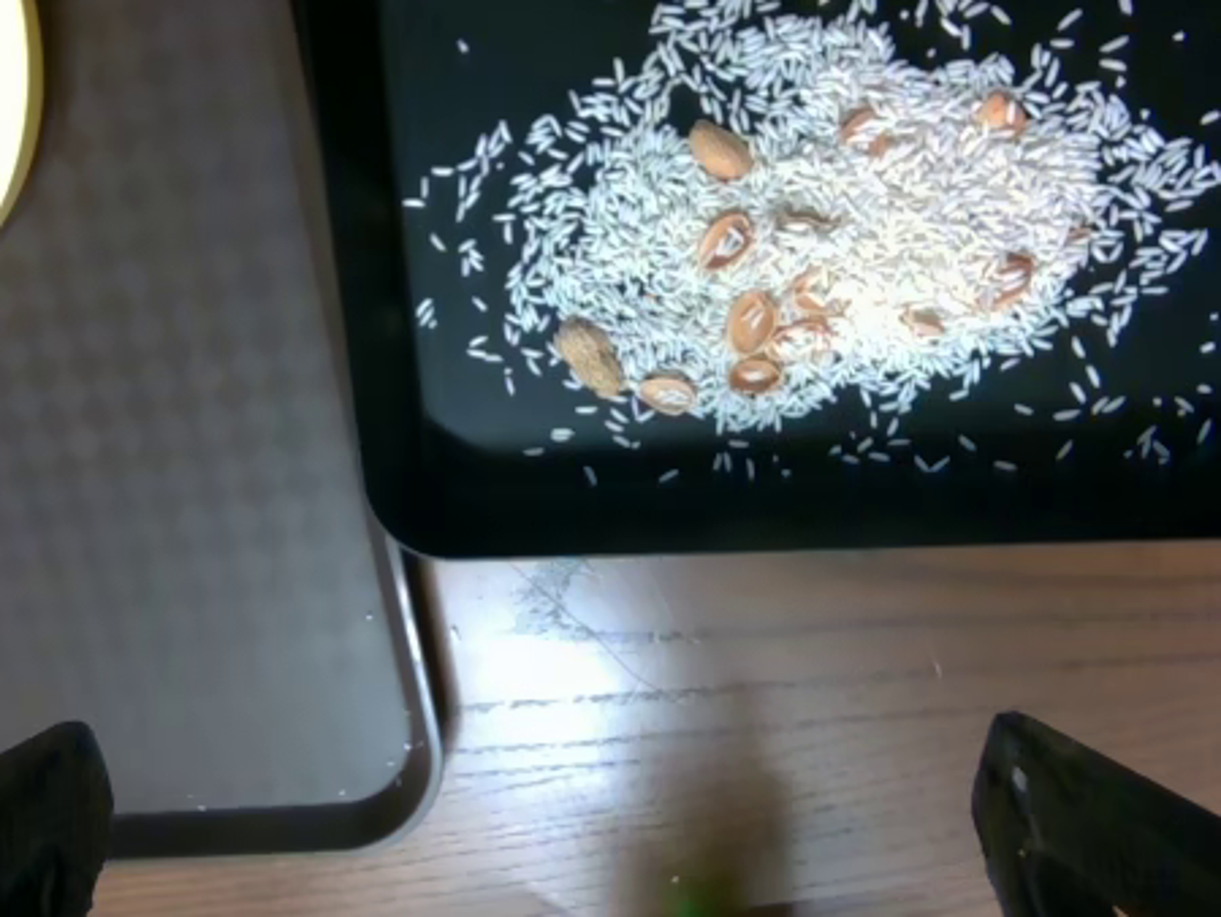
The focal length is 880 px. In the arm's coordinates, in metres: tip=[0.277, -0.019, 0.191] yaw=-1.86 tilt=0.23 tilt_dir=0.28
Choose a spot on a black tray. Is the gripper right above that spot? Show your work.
Black tray: pixel (451, 435)
Spot straight below the gripper: (602, 434)
Gap right in the image ≈ -0.051 m
Gap up in the image ≈ -0.003 m
Image right, in the arm's axes = (cos(yaw), sin(yaw)) = (cos(-1.86), sin(-1.86)) = (-0.285, -0.958)
Image up, in the arm's axes = (-sin(yaw), cos(yaw)) = (0.958, -0.285)
Move = gap right × image right + gap up × image up = -0.051 × (-0.285, -0.958) + (-0.003) × (0.958, -0.285) = (0.012, 0.050) m
Target = tip + move = (0.277, -0.019) + (0.012, 0.050) = (0.289, 0.031) m
Length of the move = √(0.012² + 0.050²) = 0.051 m
Lined up (within 0.02 m)? 0.051 ≥ 0.02, so no
